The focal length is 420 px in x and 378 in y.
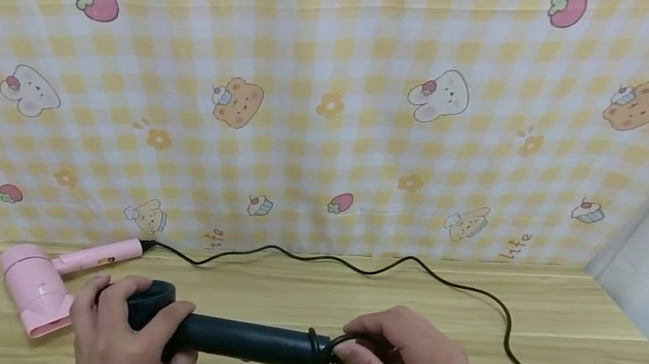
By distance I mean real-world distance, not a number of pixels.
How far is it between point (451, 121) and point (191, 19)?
1.128ft

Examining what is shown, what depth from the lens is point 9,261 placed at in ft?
1.651

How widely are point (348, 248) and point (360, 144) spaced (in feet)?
0.680

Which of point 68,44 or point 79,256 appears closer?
point 68,44

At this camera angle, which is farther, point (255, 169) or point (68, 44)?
point (255, 169)

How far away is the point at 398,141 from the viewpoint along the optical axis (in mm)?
607

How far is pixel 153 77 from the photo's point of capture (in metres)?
0.504

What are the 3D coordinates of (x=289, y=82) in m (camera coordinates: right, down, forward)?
(-0.043, -0.131, 0.530)

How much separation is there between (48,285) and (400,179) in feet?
1.684

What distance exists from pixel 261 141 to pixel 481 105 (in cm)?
27.5

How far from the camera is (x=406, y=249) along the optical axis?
72.4 centimetres

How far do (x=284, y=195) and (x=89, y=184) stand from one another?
0.952 feet

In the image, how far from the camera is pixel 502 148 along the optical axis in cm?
62.6

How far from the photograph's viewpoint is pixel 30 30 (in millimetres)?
451

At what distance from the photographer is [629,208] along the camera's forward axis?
694 millimetres

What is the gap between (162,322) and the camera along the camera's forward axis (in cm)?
29.1

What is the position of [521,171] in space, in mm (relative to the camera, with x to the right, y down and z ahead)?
(272, -12, 663)

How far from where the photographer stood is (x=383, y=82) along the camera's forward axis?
55.2cm

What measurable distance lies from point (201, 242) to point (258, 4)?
1.293ft

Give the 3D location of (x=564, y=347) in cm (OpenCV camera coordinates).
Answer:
(32.6, 25.4, 61.6)
